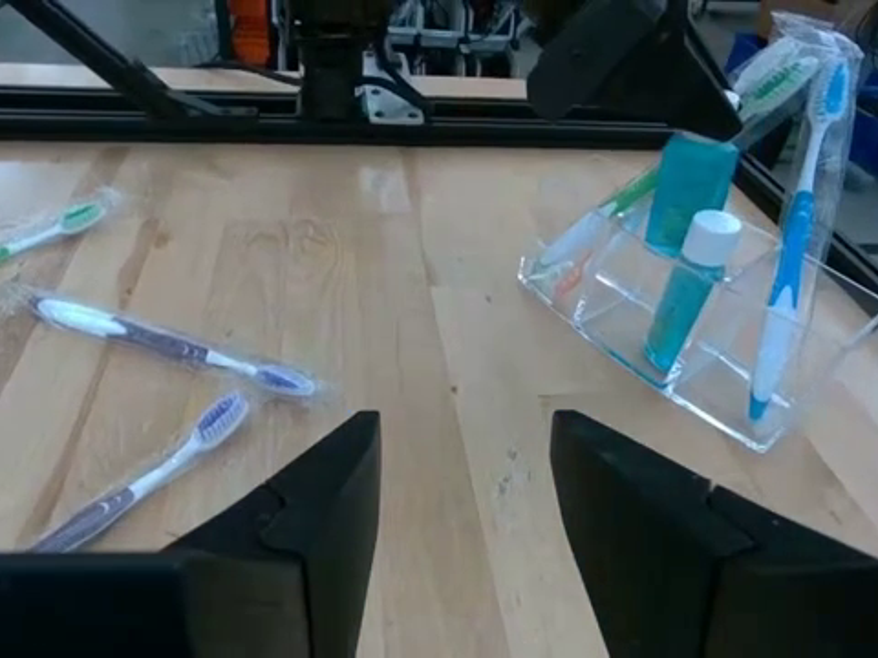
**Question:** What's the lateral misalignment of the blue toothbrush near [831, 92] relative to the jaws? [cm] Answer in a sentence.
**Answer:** Taken left-right from the claw, the blue toothbrush near [831, 92] is located 18.8 cm to the right.

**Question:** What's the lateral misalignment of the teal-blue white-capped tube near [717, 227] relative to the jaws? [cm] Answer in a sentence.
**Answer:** Taken left-right from the claw, the teal-blue white-capped tube near [717, 227] is located 13.6 cm to the right.

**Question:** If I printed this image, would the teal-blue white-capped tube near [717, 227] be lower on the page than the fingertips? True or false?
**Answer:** False.

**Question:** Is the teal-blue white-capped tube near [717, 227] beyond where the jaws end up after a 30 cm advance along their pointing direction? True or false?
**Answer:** False.

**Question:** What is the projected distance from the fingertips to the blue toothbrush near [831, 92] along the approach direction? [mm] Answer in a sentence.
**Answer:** The gripper's remaining advance to be level with the blue toothbrush near [831, 92] is 202 mm.

